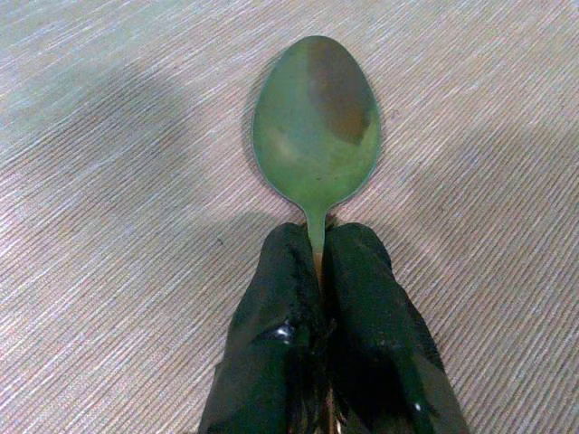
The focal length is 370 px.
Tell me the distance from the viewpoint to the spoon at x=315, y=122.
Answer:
That's 118 millimetres.
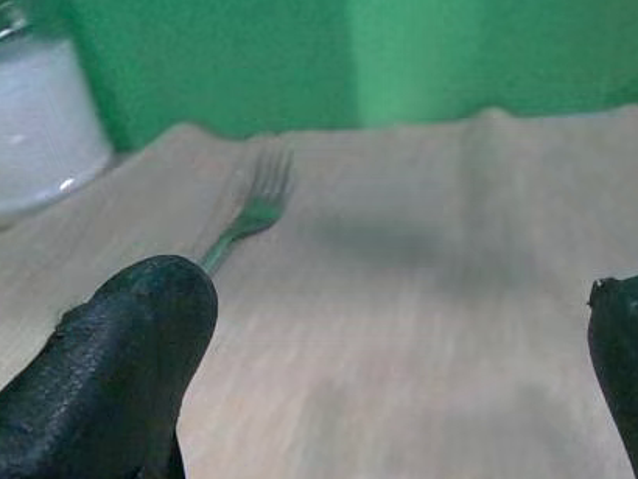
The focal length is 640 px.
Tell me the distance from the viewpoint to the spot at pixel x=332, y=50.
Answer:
That's 412 millimetres.
